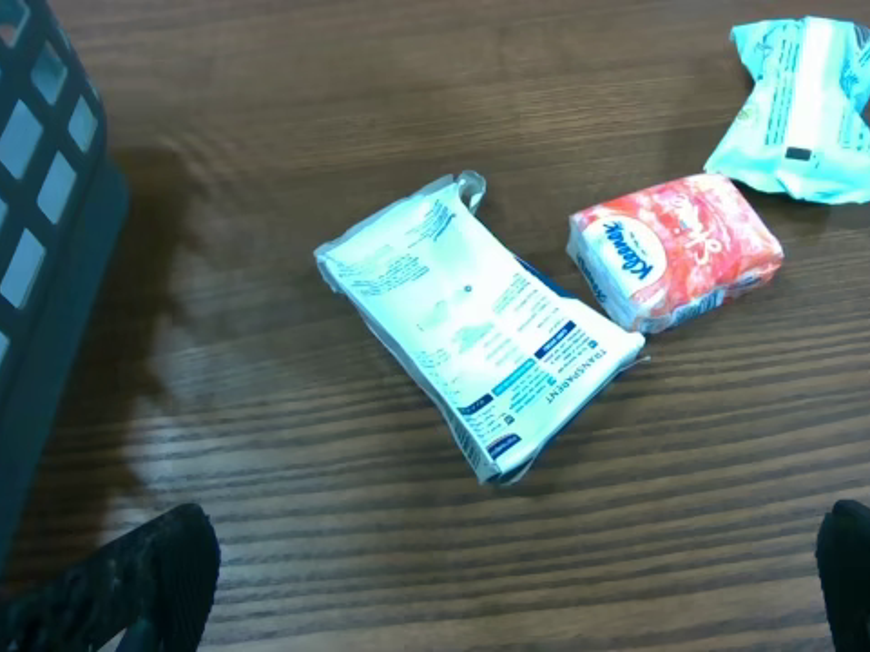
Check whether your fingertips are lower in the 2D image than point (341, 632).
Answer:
no
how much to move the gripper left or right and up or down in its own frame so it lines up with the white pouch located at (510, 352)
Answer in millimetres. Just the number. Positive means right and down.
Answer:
-4, 29
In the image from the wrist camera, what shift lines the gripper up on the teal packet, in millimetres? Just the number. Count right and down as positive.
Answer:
128, -27
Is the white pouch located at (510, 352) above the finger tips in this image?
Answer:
yes
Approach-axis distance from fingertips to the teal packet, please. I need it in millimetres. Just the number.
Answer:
206
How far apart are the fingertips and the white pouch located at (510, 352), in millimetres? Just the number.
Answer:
120
